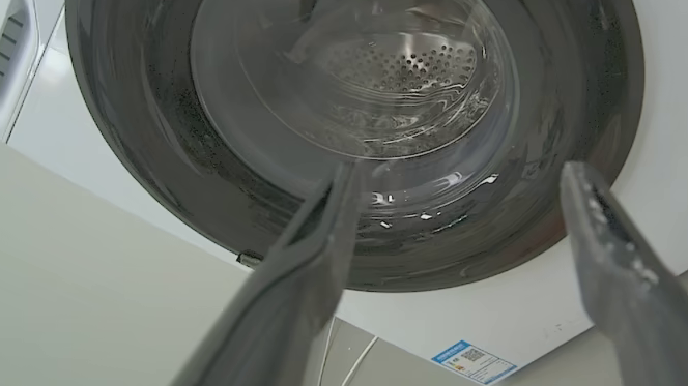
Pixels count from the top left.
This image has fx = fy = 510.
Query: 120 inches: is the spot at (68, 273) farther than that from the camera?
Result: nope
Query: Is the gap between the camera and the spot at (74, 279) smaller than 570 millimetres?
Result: nope
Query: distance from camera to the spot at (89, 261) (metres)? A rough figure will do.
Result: roughly 1.35 metres
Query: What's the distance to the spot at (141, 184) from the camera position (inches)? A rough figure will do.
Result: roughly 22 inches
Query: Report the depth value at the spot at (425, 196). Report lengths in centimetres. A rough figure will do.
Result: roughly 56 centimetres
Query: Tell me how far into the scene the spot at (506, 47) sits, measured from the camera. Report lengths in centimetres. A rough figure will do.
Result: roughly 42 centimetres
